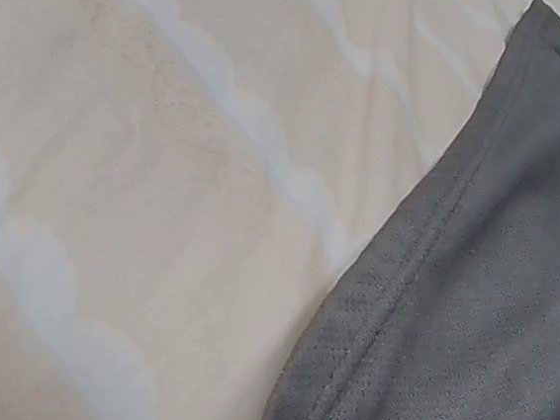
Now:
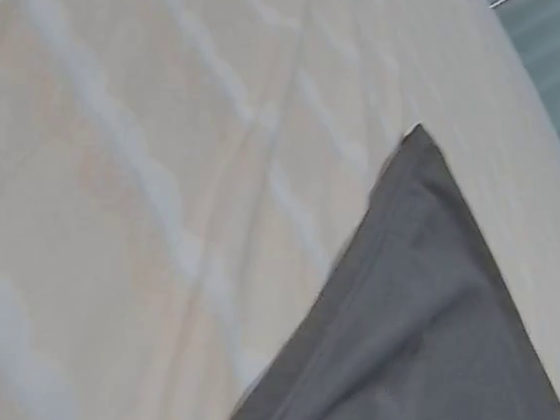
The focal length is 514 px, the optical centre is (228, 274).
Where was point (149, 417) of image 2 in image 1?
[350, 163]
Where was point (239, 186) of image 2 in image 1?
[390, 18]
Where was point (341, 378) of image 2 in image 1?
[519, 177]
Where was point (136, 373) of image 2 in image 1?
[331, 125]
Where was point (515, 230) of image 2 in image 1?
out of view
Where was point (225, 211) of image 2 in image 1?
[382, 32]
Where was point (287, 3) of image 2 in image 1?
out of view
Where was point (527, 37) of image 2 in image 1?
out of view
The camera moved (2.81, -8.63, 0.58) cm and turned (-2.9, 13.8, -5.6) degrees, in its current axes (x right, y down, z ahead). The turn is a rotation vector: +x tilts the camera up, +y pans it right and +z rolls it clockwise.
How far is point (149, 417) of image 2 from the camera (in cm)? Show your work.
In image 1: (350, 163)
Lens distortion: small
Corrected for the turn = (350, 163) rotated by (2.9, -13.8, 5.6) degrees = (236, 145)
Shift in y = 145 - 417 = -272 px
Pixels from centre = 145 - 274 = -129 px
Depth = (focal length × move down - pixels from centre × move ahead) / shift = (514 × (-8.63) - (-129) × 0.58) / (-272) = (-4435.82 - (-74.82)) / (-272) = -4361 / (-272) = 16.0 cm
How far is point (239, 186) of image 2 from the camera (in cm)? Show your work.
In image 1: (390, 18)
Lens distortion: too large to triangulate
Estimated depth ≈ 21.6 cm
